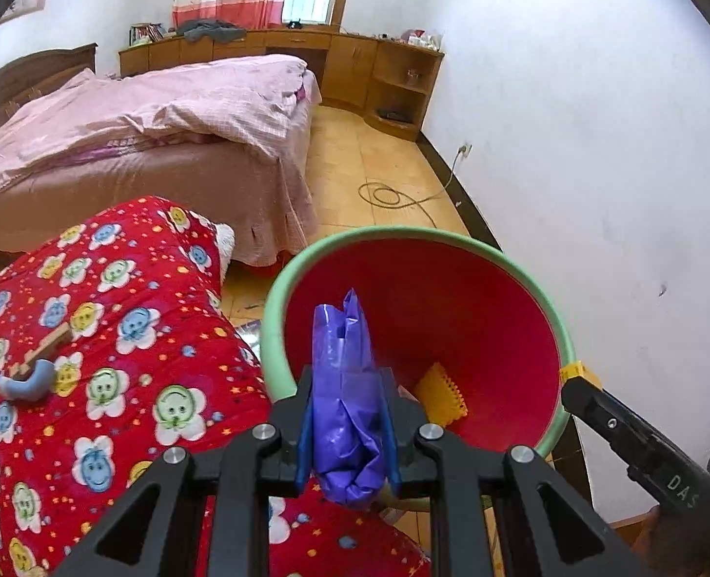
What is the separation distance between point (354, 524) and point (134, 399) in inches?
5.89

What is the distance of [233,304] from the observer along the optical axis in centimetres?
85.3

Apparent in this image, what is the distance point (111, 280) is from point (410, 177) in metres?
1.743

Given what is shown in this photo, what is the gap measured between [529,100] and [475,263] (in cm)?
115.3

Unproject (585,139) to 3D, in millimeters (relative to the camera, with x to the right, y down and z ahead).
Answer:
(743, -488, 661)

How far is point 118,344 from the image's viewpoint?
0.160m

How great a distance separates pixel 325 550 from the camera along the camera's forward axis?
0.109 metres

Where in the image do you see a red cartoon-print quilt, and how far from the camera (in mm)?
[112, 342], 160 mm

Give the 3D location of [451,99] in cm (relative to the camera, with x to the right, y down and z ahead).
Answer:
(62.4, -122.2, 158.7)

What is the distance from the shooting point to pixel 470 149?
1.405 m

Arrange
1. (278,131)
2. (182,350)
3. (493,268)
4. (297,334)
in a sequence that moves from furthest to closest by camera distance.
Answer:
(278,131) → (493,268) → (297,334) → (182,350)

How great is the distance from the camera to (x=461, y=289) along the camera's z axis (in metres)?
0.307

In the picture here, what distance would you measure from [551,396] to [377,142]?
219.5cm

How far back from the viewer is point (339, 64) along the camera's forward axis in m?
2.203

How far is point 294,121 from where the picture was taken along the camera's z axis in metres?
0.816

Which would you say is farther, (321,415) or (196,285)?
(196,285)

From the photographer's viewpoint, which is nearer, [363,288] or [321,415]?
[321,415]

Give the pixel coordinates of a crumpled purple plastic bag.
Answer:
(348, 366)

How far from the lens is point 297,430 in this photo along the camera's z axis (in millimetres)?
77
